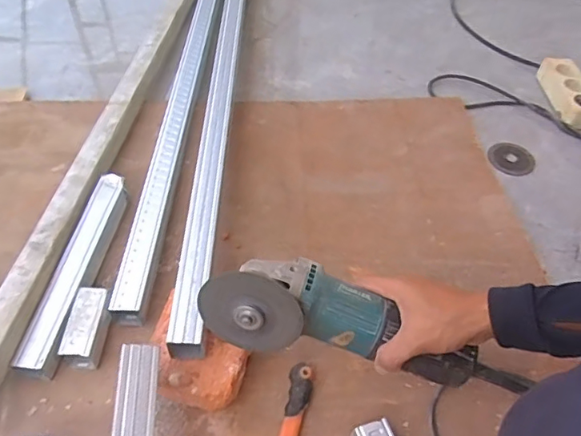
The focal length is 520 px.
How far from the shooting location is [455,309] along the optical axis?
0.472 m

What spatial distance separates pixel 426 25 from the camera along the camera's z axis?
1.131 m

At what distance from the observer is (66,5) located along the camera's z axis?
1131mm

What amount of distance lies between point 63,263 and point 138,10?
2.326 ft

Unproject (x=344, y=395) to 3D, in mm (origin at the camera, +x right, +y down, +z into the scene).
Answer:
(60, 198, 583)

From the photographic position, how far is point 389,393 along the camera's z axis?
1.920 feet

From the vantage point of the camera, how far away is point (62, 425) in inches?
21.93

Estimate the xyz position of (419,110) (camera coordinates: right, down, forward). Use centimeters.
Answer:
(23.0, -19.2, 93.0)

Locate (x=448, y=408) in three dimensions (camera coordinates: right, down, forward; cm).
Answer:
(17.5, 21.1, 57.9)

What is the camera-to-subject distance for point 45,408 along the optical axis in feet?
1.854

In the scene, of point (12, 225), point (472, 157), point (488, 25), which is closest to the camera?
point (12, 225)

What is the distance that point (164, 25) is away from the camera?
100.5 centimetres

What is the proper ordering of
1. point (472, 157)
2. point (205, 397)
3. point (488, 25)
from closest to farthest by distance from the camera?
point (205, 397)
point (472, 157)
point (488, 25)

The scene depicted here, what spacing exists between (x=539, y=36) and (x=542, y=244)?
0.561 meters

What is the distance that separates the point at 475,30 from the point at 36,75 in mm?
883

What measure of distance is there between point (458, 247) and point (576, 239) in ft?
0.614

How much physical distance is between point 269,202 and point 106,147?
24.8 centimetres

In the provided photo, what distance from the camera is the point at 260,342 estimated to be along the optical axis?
0.507m

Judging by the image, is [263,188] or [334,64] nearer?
[263,188]

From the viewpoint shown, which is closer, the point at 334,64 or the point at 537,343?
the point at 537,343

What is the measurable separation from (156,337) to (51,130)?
44.6 cm

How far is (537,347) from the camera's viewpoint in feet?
1.522

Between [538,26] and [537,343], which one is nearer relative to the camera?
[537,343]
